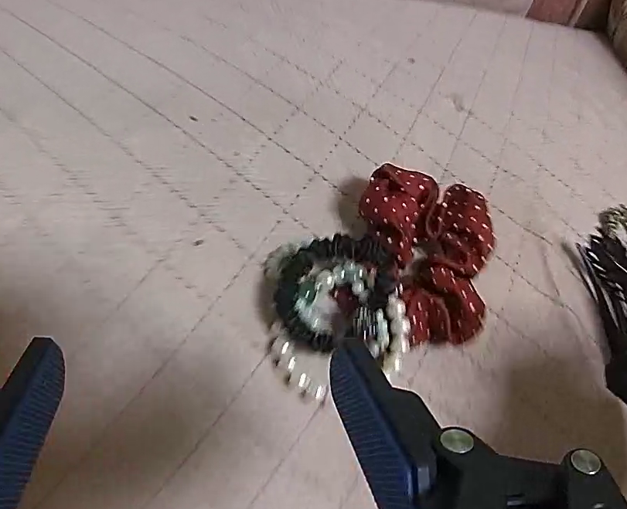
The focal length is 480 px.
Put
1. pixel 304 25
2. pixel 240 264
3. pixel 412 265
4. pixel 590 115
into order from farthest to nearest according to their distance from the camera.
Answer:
pixel 590 115
pixel 304 25
pixel 412 265
pixel 240 264

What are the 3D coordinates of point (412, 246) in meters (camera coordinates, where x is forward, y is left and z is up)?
(0.261, -0.055, 0.004)

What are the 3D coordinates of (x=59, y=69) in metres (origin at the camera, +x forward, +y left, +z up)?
(0.268, 0.166, 0.126)

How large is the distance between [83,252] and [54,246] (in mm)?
16

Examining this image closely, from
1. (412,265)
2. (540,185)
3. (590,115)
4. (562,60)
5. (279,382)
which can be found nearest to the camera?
(279,382)

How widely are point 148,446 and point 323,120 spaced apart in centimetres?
21.6

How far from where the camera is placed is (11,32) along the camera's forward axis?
0.280 metres

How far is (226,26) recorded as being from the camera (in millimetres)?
328

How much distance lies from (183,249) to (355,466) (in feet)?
0.434

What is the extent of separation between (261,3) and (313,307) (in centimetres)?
27.4

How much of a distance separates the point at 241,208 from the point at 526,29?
1.393 feet

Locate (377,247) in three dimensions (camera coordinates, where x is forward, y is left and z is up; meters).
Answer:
(0.228, -0.031, 0.003)

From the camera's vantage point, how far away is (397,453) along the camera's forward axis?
0.081m

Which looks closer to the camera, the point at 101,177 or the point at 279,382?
the point at 279,382

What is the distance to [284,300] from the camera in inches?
8.57

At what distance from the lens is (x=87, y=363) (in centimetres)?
18.7

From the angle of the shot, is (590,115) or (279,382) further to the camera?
(590,115)

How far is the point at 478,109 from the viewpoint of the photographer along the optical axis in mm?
343

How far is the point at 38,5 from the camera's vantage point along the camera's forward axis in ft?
1.006

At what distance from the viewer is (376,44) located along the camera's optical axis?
1.175 ft

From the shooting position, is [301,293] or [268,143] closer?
[301,293]

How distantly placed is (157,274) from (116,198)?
0.050 meters

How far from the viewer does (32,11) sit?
0.300 m
